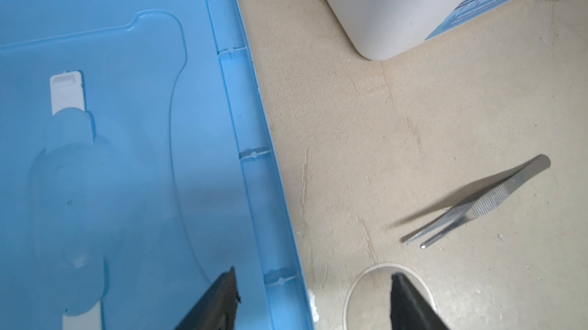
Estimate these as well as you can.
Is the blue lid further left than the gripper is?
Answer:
yes
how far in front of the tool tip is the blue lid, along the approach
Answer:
about 7.0 centimeters
